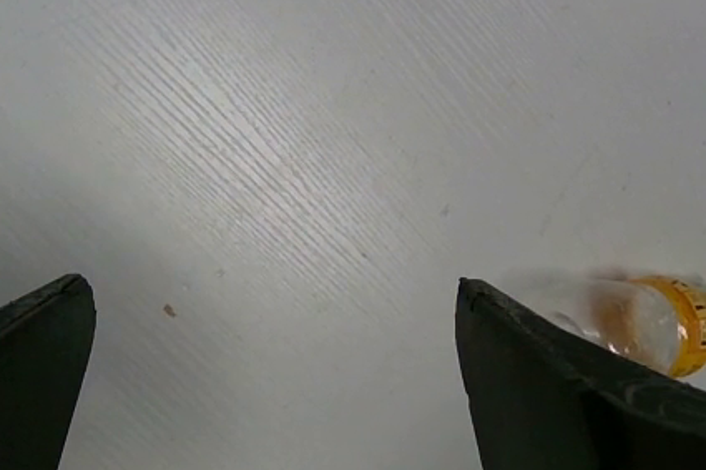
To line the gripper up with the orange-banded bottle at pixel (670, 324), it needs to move 7.7 inches right.
